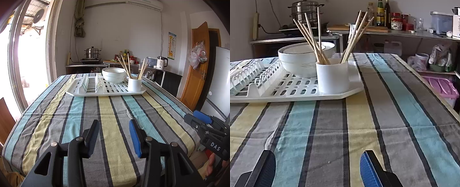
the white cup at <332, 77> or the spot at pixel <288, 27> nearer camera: the white cup at <332, 77>
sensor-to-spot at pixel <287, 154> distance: 24.8 cm
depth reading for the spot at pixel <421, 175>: 21.4 cm
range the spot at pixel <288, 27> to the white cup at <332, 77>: 122.7 cm
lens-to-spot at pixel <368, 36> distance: 164.8 cm
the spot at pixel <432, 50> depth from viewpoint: 169.8 cm
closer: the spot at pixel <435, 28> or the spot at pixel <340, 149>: the spot at pixel <340, 149>
